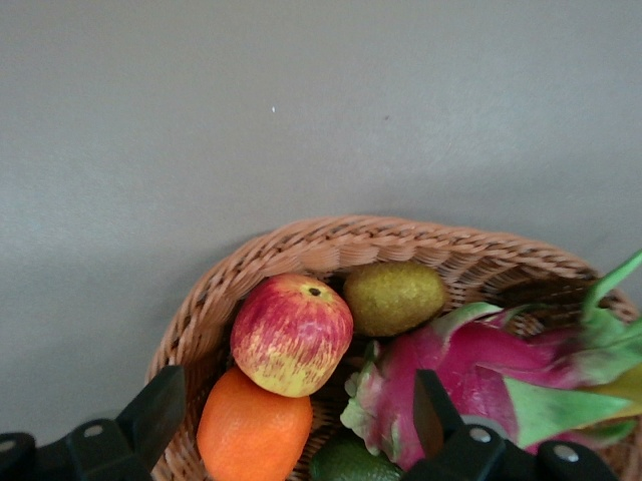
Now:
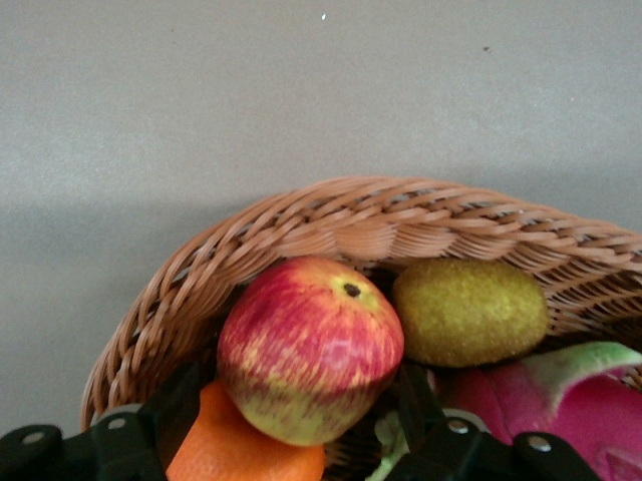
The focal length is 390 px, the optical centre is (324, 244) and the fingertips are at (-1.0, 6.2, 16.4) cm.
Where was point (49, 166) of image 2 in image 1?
[88, 234]
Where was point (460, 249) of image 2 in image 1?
[384, 256]
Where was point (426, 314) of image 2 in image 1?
[364, 300]
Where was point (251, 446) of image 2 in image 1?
[261, 401]
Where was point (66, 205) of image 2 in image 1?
[103, 261]
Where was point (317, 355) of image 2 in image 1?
[296, 332]
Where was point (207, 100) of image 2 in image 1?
[198, 174]
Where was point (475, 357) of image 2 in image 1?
[400, 324]
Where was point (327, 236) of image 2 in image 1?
[294, 259]
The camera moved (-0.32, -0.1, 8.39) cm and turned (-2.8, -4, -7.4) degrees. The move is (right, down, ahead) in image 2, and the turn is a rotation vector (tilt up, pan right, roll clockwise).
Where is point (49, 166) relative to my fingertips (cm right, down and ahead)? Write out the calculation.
In image 1: (88, 234)
Lens distortion: small
Without the rotation = (88, 234) rotated by (2.8, 4, 7.4) degrees = (127, 188)
Shift in x = 127 − 49 = 78 px
Pixels from centre = 127 − 324 = -197 px
Depth = (focal length × move right − pixels from centre × move ahead) ÷ shift = (390 × (-0.32) − (-197) × 8.39) ÷ 78 = (-124.8 − (-1652.83)) ÷ 78 = 1528.03 ÷ 78 = 19.6 cm
Right of the camera ≈ -14.0 cm
Down from the camera ≈ -4.0 cm
From the fingertips = (right, down, depth) − fingertips = (-14.0, -4.0, 19.6) − (-1.0, 6.2, 16.4) = (-13.0, -10.2, 3.2) cm
Would closing now pinch that exact spot? no
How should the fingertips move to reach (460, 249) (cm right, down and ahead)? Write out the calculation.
In image 1: (384, 256)
Lens distortion: small
Without the rotation = (384, 256) rotated by (2.8, 4, 7.4) degrees = (411, 247)
Shift in x = 411 − 460 = -49 px
Pixels from centre = 411 − 324 = 87 px
Depth = (focal length × move right − pixels from centre × move ahead) ÷ shift = (390 × (-0.32) − 87 × 8.39) ÷ (-49) = (-124.8 − 729.93) ÷ (-49) = -854.73 ÷ (-49) = 17.4 cm
Right of the camera = (x − centre x) × depth ÷ focal length = (460 − 324) × 17.4 ÷ 390 = 6.1 cm
Down from the camera = (y − centre y) × depth ÷ focal length = (249 − 244) × 17.4 ÷ 390 = 0.2 cm
From the fingertips = (right, down, depth) − fingertips = (6.1, 0.2, 17.4) − (-1.0, 6.2, 16.4) = (7.1, -6.0, 1.0) cm
Would closing now pinch that exact spot? no
